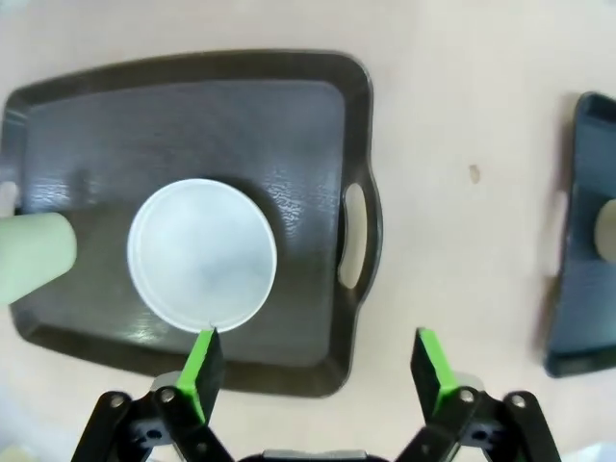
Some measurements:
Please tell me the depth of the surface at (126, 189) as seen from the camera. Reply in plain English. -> It's 11.4 in away.
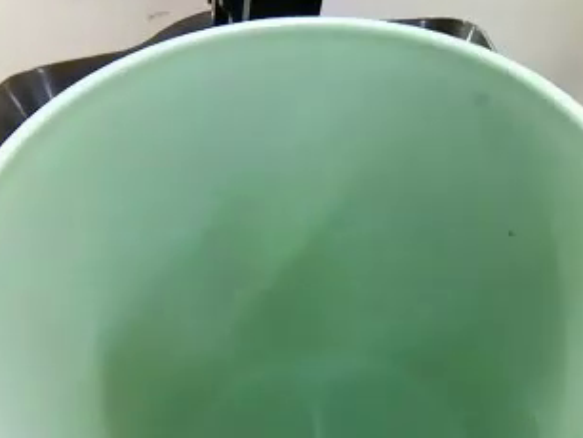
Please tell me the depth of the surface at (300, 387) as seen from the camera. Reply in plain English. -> It's 6.3 in away.
